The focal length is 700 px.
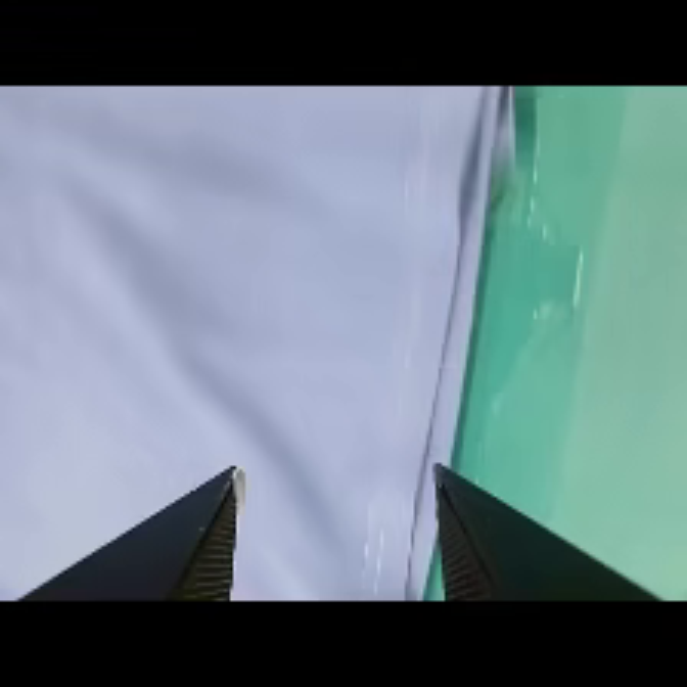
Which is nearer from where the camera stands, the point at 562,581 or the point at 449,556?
the point at 562,581

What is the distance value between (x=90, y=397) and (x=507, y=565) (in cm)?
26.0

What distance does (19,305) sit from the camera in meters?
0.331

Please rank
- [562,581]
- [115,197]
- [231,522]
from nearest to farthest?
[562,581], [231,522], [115,197]

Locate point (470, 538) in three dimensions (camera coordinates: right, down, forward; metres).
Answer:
(0.034, 0.031, 0.138)

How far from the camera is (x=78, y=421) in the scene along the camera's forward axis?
34.6 cm

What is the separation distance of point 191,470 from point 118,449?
39 millimetres

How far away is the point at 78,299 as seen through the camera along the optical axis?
324 mm

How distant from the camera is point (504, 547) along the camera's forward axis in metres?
0.124

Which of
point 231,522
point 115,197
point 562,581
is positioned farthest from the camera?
point 115,197

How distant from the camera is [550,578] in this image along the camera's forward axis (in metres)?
0.111

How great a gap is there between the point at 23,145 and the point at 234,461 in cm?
16.8

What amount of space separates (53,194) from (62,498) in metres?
0.152

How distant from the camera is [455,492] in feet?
0.498

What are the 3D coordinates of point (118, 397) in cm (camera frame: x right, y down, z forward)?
(-8.6, 0.7, 33.7)

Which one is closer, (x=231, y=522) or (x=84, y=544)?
(x=231, y=522)

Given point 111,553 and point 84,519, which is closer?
point 111,553

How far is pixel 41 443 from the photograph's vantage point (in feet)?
1.163

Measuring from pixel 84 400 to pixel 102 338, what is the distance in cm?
3.4

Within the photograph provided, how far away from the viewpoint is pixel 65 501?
363 millimetres

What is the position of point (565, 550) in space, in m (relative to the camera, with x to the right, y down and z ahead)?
(0.046, 0.029, 0.121)

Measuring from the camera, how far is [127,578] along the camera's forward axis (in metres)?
0.109

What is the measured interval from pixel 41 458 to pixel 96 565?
10.35 inches
